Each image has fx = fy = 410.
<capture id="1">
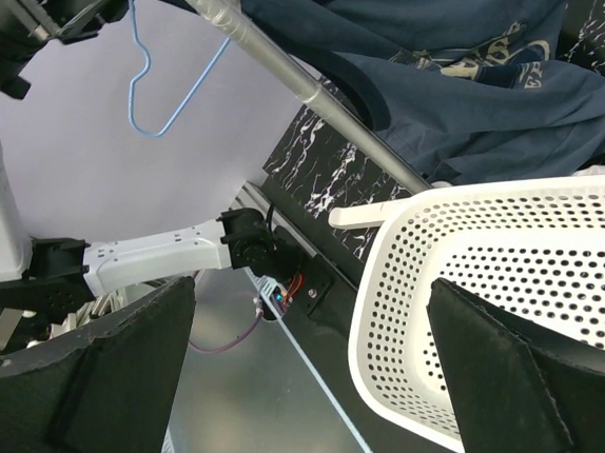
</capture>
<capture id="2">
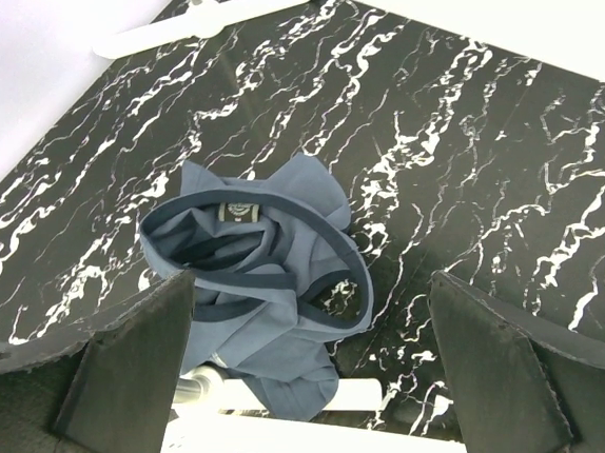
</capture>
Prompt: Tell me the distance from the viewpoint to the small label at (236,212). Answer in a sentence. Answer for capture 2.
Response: The scene depth at the small label at (236,212) is 17 in.

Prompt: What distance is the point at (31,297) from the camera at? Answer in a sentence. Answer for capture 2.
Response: From the lens, the point at (31,297) is about 21 in away.

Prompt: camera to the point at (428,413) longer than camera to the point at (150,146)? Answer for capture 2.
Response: Nope

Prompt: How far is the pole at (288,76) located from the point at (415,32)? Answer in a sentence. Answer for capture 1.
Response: As the crow flies, the pole at (288,76) to the point at (415,32) is 6 in.

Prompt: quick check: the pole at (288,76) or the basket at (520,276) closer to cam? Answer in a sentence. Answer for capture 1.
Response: Of the pole at (288,76) and the basket at (520,276), nearest the camera position is the pole.

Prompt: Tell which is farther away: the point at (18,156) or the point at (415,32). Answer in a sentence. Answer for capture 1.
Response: Of the two, the point at (18,156) and the point at (415,32), the farther is the point at (18,156).

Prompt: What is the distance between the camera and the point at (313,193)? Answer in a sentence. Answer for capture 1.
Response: The photo places the point at (313,193) at a depth of 29 in.

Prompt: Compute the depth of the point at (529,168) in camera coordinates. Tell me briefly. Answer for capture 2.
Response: The depth of the point at (529,168) is 19 in.

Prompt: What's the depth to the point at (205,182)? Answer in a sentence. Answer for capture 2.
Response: The photo places the point at (205,182) at a depth of 21 in.

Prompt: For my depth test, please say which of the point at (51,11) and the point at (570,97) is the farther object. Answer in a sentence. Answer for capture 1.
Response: Checking the point at (51,11) against the point at (570,97), the farther from the camera turns out to be the point at (570,97).

